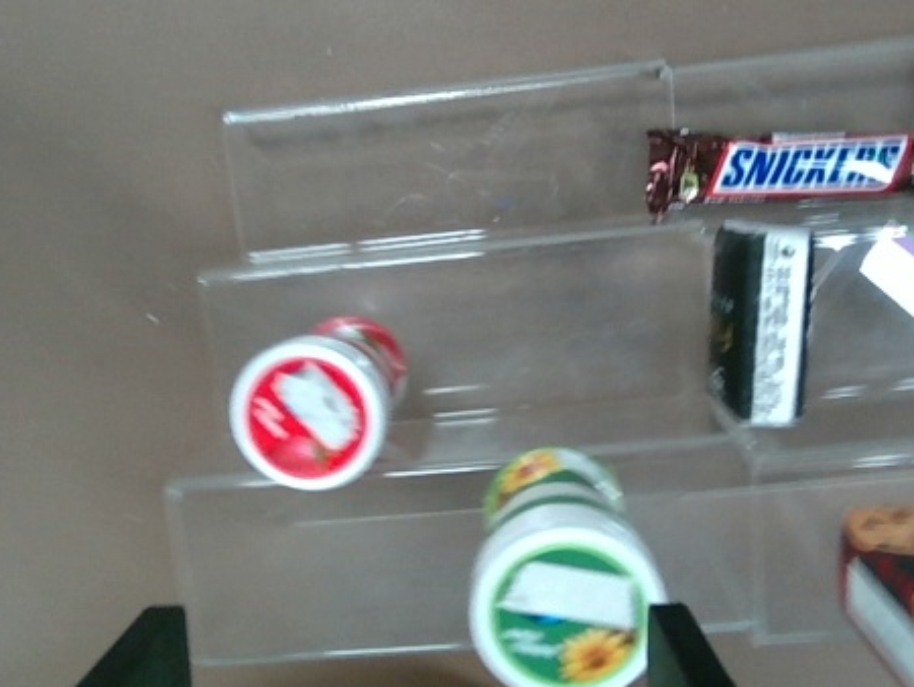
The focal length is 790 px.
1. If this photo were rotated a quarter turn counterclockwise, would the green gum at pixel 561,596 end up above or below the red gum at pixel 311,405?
Above.
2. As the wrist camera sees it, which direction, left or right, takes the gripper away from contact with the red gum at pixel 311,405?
Right.
